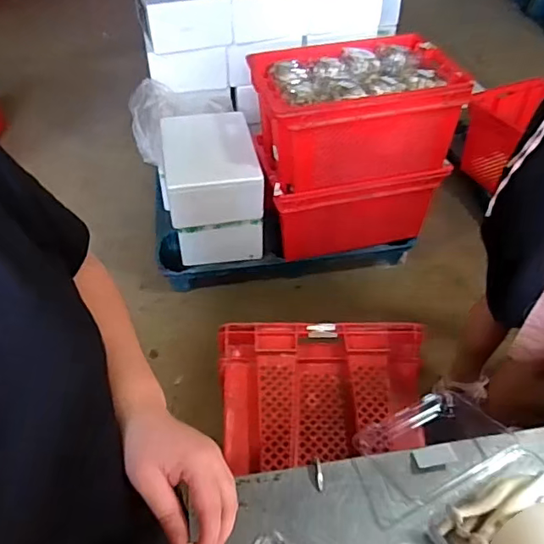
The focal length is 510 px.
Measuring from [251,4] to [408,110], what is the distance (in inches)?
28.50

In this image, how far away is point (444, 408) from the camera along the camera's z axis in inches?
28.30

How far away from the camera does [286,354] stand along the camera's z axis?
99.4 cm

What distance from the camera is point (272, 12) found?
1801 mm

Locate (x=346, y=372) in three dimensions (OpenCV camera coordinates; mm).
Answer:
(142, 193, 985)

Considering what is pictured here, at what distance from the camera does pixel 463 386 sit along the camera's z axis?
146.6 centimetres

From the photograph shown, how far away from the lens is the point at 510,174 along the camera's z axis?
3.039 feet

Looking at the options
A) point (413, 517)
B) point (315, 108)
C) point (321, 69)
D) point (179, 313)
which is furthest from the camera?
point (179, 313)

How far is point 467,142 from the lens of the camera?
6.566ft

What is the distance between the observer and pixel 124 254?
2152mm

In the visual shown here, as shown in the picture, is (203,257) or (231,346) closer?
(231,346)

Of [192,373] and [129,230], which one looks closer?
[192,373]

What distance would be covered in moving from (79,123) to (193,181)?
1.194 metres

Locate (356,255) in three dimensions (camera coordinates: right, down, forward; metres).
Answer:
(0.298, -0.058, 1.817)

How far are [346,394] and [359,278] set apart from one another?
3.101 feet

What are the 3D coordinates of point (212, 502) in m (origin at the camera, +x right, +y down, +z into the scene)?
(-0.046, 0.178, 0.395)

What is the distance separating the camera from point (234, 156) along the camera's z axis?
160.9cm

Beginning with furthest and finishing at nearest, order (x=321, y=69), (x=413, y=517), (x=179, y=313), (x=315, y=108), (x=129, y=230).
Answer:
(x=129, y=230)
(x=179, y=313)
(x=321, y=69)
(x=315, y=108)
(x=413, y=517)

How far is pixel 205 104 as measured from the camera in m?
1.868

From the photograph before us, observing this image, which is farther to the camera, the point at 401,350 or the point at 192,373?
the point at 192,373

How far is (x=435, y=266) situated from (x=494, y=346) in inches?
18.67

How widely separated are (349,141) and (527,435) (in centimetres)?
97.5

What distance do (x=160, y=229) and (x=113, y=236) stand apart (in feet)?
1.503
